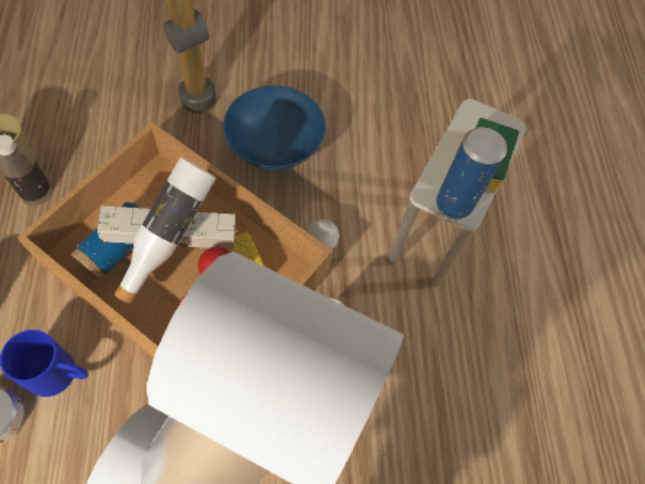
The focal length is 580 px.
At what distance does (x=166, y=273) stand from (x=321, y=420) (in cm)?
74.3

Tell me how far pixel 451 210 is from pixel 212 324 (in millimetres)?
556

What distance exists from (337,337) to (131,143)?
0.81 meters

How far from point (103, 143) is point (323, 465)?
0.96m

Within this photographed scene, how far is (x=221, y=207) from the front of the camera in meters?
1.04

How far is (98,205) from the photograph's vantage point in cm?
101.6

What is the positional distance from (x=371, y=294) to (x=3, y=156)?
632 millimetres

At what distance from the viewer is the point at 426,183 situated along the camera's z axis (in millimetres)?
832

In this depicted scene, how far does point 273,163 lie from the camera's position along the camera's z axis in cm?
108.8

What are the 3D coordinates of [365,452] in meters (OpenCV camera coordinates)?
(0.065, 0.317, 0.857)

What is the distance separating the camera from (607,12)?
4.429ft

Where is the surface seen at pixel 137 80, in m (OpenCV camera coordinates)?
(-0.368, -0.320, 1.165)

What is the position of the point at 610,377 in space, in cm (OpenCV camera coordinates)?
(46.6, 21.9, 94.3)

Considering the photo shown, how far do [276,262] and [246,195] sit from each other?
0.12 metres

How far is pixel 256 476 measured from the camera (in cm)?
35.1

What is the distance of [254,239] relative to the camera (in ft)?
3.32

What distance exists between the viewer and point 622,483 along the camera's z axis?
865 millimetres

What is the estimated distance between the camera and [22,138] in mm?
990
